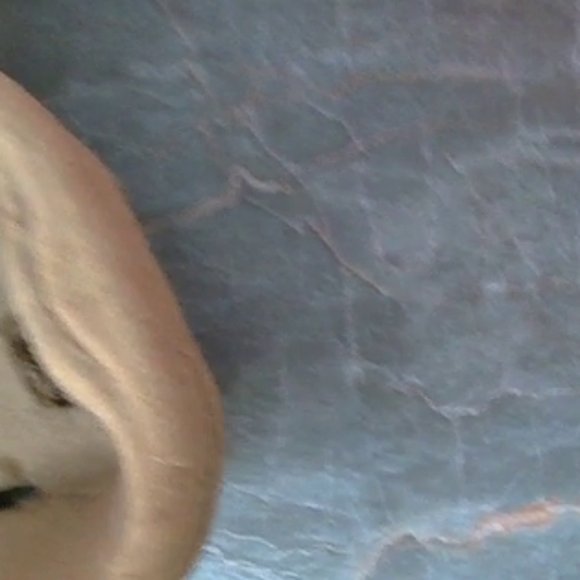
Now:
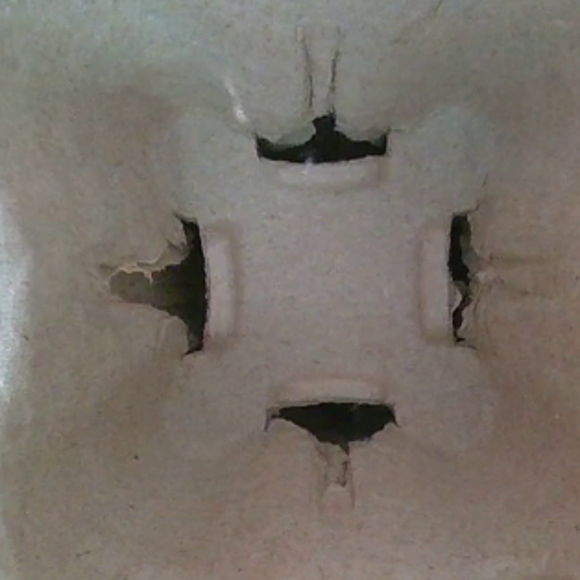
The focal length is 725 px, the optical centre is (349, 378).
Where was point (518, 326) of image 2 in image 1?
out of view
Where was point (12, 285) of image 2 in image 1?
out of view
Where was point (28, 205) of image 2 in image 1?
out of view
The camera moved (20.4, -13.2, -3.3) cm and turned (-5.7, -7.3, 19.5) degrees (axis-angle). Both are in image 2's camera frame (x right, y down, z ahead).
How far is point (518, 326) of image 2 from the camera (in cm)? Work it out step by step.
Match in image 1: out of view, so can't triangulate
Depth ≈ 11.0 cm
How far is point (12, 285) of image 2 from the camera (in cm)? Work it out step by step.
Match in image 1: out of view, so can't triangulate
Depth ≈ 8.4 cm
